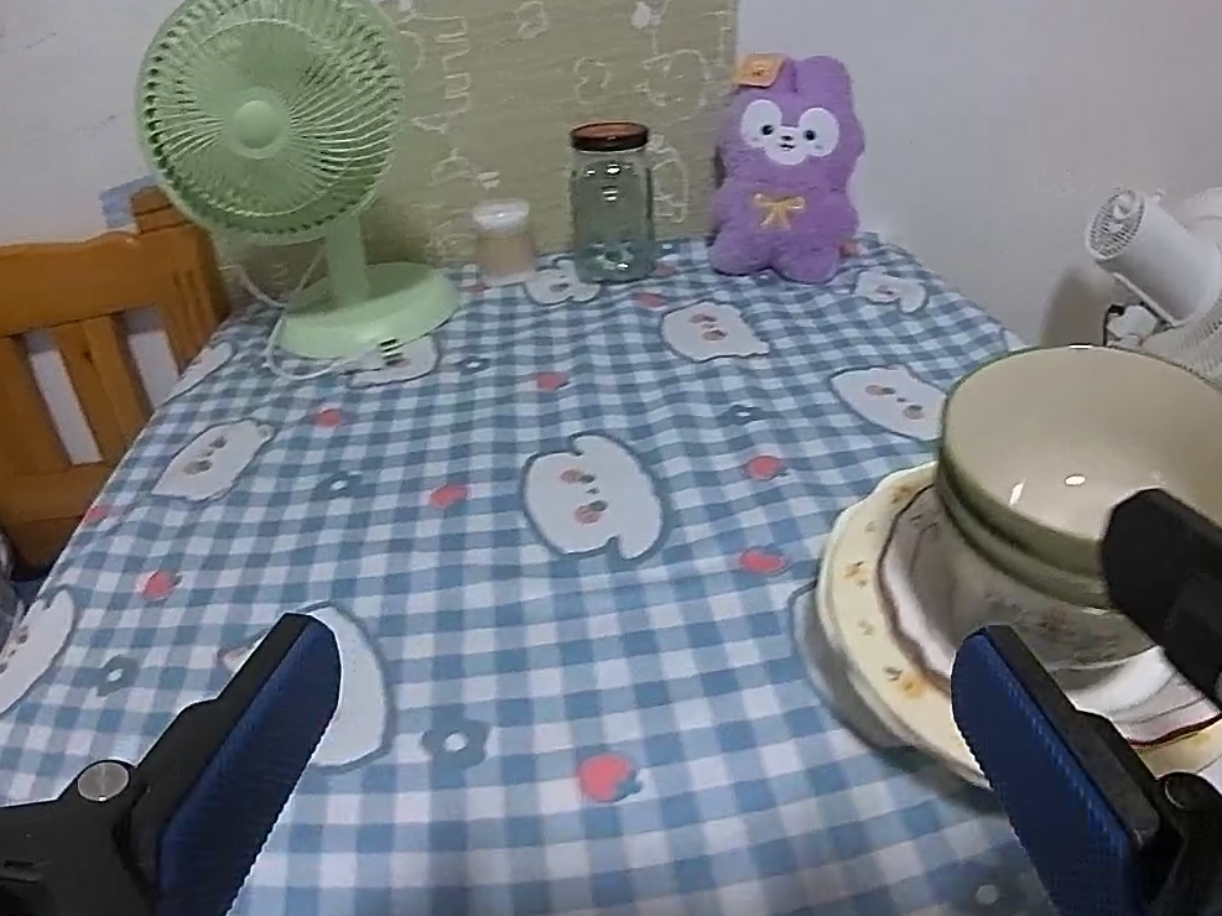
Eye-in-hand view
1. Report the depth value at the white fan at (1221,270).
665 millimeters or so.
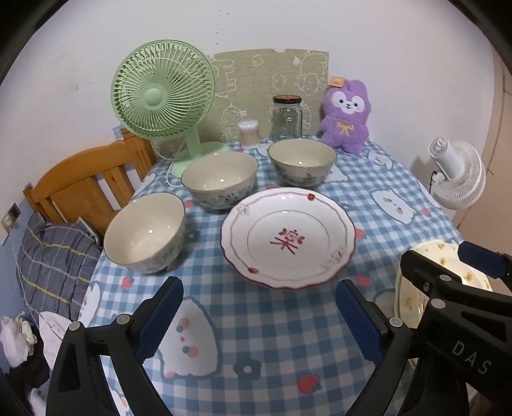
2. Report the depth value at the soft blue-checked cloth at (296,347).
175 millimeters or so.
